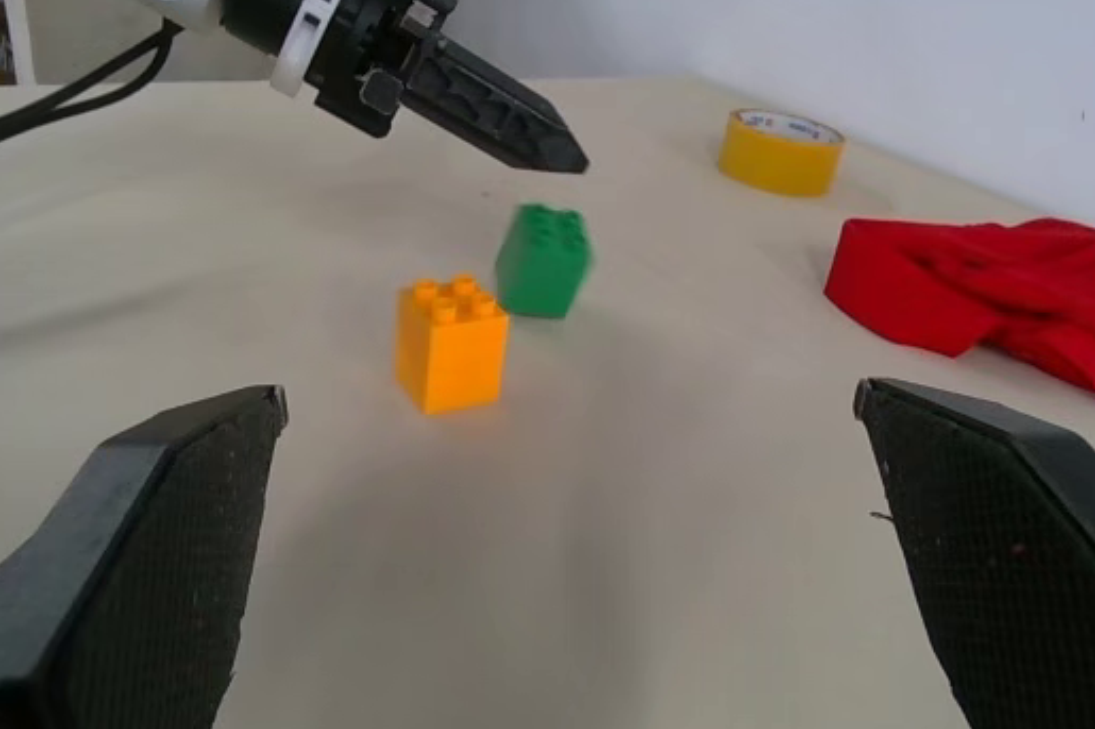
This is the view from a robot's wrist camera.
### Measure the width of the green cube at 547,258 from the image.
3.9 centimetres

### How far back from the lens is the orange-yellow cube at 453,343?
30.0 centimetres

